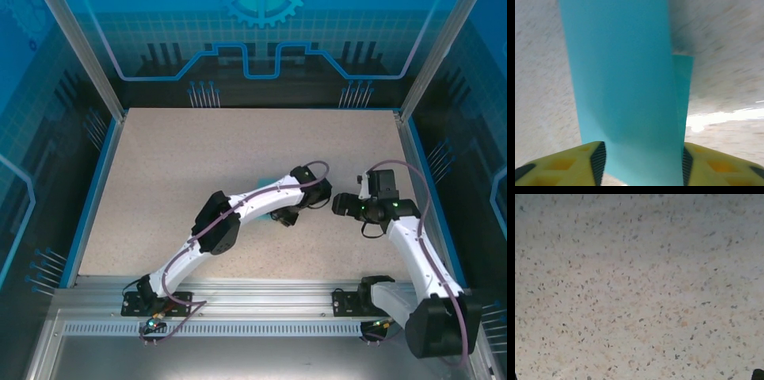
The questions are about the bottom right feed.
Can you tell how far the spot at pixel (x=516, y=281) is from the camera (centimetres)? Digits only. 23.4
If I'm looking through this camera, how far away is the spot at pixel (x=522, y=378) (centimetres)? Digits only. 23.3
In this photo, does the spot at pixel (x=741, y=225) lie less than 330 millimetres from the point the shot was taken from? Yes.
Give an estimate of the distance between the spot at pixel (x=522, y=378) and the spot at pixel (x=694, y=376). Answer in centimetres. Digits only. 13.4
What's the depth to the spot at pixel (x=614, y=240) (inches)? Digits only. 8.5
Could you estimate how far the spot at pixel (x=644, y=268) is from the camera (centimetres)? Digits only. 20.9
